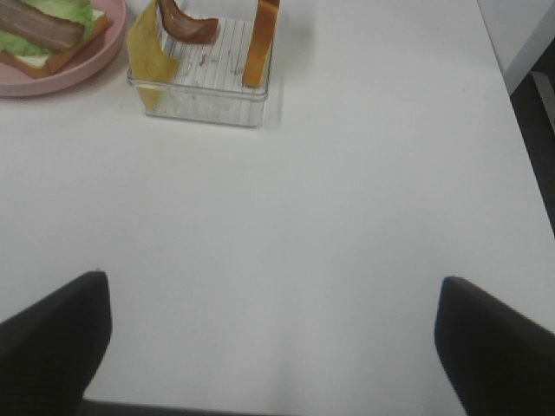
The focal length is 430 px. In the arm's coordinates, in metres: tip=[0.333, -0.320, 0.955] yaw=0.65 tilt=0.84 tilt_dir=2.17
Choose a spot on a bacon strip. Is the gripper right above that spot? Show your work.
Bacon strip: at (56, 34)
Going straight down, the gripper lands at: (253, 374)
Gap right in the picture ≈ -0.207 m
Gap up in the picture ≈ 0.322 m
Picture right, in the arm's axes = (cos(yaw), sin(yaw)) = (cos(0.65), sin(0.65)) = (0.796, 0.605)
Picture up, in the arm's axes = (-sin(yaw), cos(yaw)) = (-0.605, 0.796)
Move = gap right × picture right + gap up × picture up = -0.207 × (0.796, 0.605) + 0.322 × (-0.605, 0.796) = (-0.360, 0.131) m
Target = tip + move = (0.333, -0.320) + (-0.360, 0.131) = (-0.027, -0.189) m
Length of the move = √((-0.360)² + 0.131²) = 0.383 m
Lined up (within 0.02 m)? 0.383 ≥ 0.02, so no
